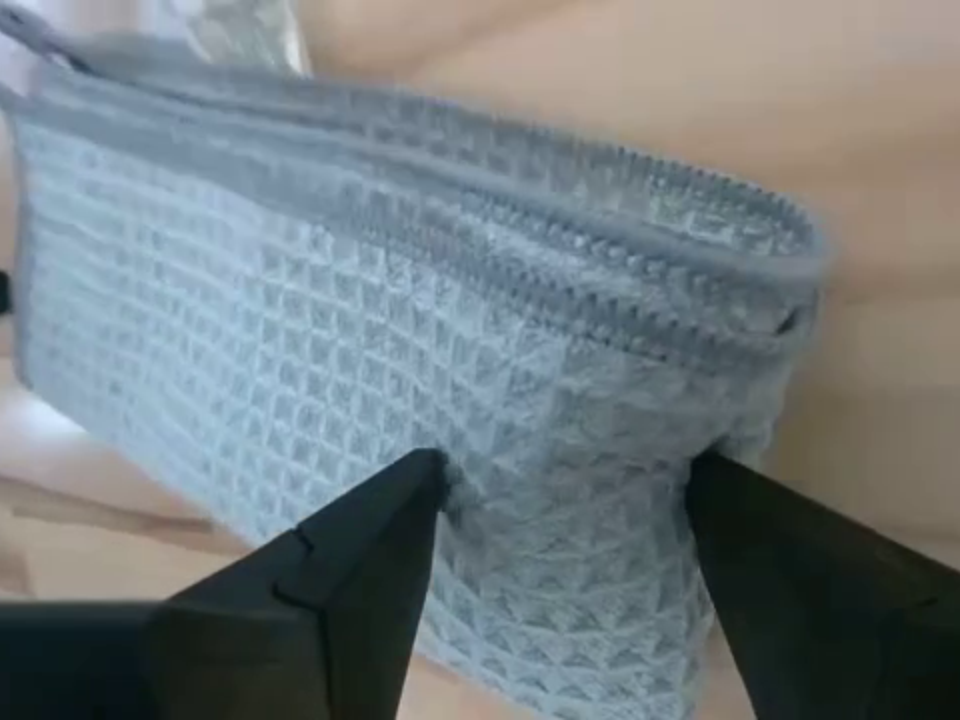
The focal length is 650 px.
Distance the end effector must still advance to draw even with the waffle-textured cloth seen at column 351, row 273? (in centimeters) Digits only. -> 2.7
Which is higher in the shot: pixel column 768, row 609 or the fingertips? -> the fingertips
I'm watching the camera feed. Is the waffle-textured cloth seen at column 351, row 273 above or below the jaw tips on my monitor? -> above
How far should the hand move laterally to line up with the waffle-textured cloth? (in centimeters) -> 4.3 left
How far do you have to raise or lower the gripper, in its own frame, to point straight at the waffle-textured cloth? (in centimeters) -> 2.8 up
